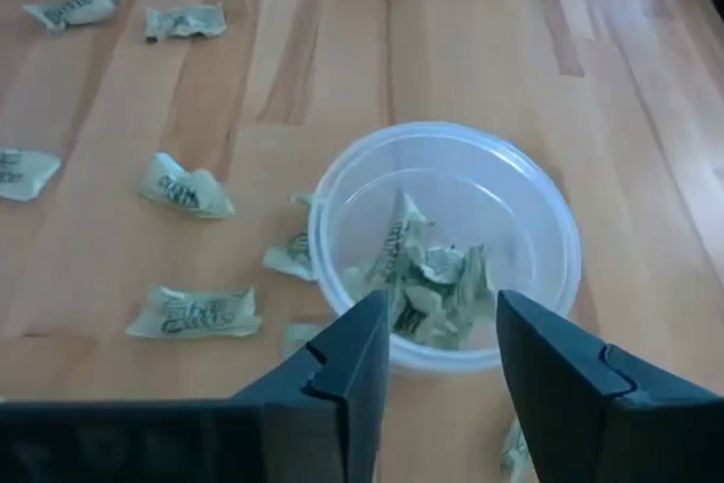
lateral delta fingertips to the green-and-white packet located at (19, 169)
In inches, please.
8.8 in to the left
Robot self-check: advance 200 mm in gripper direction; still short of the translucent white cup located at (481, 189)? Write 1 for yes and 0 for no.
0
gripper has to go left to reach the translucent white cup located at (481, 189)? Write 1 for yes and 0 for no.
0
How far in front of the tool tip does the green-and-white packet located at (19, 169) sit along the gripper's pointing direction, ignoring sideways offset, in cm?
approx. 13.5 cm
